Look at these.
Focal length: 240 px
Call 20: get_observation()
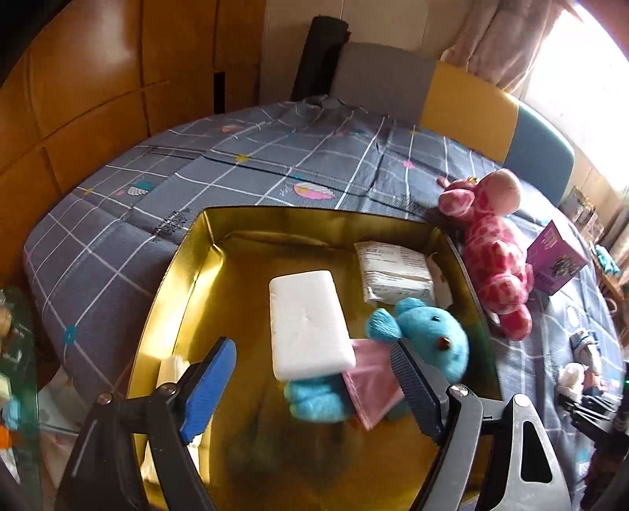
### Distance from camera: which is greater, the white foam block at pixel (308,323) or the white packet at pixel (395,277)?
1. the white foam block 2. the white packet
2

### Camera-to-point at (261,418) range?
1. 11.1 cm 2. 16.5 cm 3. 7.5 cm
2

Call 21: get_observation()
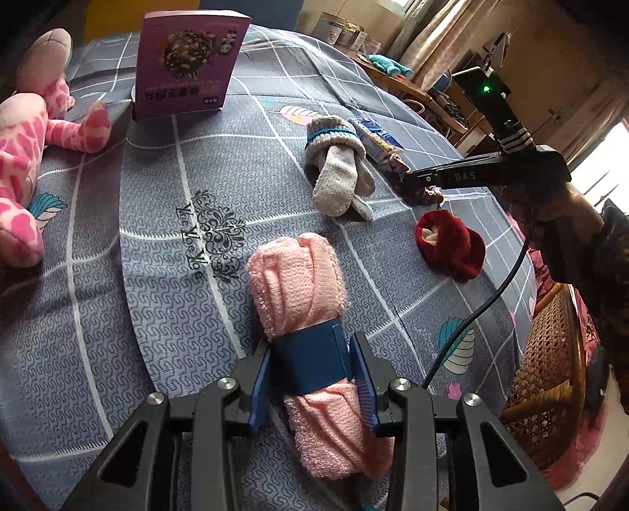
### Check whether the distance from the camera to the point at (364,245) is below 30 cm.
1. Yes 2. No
1

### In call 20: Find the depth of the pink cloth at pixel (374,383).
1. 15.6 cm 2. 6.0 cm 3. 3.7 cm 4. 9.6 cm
1

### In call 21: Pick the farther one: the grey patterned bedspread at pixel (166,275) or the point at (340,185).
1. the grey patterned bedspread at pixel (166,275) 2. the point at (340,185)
2

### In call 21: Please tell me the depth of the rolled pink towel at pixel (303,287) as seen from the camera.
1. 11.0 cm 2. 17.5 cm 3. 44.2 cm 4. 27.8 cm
1

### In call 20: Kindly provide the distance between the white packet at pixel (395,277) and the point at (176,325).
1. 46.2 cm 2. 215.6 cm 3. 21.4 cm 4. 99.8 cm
3

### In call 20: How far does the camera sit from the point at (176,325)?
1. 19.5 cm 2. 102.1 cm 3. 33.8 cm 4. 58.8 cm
1

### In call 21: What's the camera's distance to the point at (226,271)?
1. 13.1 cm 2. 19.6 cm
1

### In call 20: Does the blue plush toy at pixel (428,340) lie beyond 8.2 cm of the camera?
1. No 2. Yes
2

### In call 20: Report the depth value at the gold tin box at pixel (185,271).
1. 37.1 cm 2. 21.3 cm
2

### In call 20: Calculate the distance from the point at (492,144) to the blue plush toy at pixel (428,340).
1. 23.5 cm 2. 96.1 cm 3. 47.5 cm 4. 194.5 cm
2

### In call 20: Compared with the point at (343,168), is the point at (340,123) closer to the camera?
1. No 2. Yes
1

